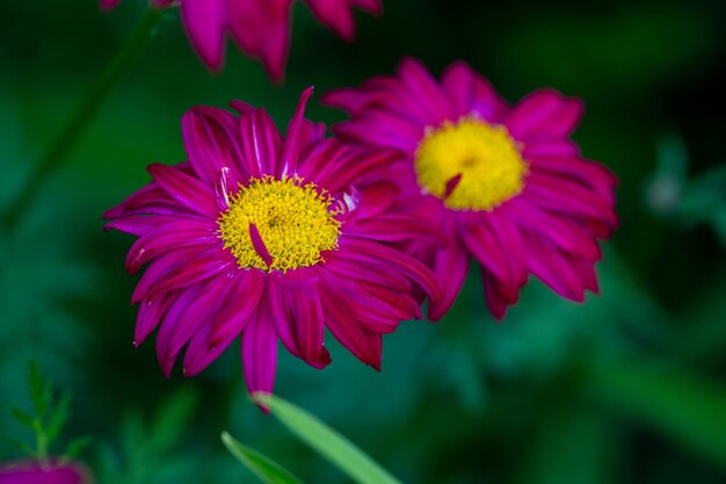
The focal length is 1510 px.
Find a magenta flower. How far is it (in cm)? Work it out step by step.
Location: (270, 246)
Edge pixels: (108, 225), (433, 274)
Apparent size = sqrt((433 - 108)**2 + (274 - 225)**2) = 329 px
Real size ~ 6.1 cm
Distance = focal length * real size / apparent size = 1510 * 6.1 / 329 = 28.0 cm
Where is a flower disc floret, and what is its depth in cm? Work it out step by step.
Location: (280, 224)
Edge pixels: (219, 225), (339, 223)
Apparent size = sqrt((339 - 219)**2 + (225 - 223)**2) = 120 px
Real size ~ 2.2 cm
Distance = focal length * real size / apparent size = 1510 * 2.2 / 120 = 27.7 cm
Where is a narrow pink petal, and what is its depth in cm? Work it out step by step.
Location: (393, 262)
Edge pixels: (341, 239), (440, 287)
Apparent size = sqrt((440 - 341)**2 + (287 - 239)**2) = 110 px
Real size ~ 2.0 cm
Distance = focal length * real size / apparent size = 1510 * 2.0 / 110 = 27.5 cm
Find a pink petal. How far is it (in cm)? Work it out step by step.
Location: (172, 240)
Edge pixels: (126, 255), (217, 226)
Apparent size = sqrt((217 - 126)**2 + (255 - 226)**2) = 96 px
Real size ~ 1.7 cm
Distance = focal length * real size / apparent size = 1510 * 1.7 / 96 = 26.7 cm
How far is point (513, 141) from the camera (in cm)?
34.2
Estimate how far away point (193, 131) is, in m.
0.280
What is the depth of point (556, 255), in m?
0.313
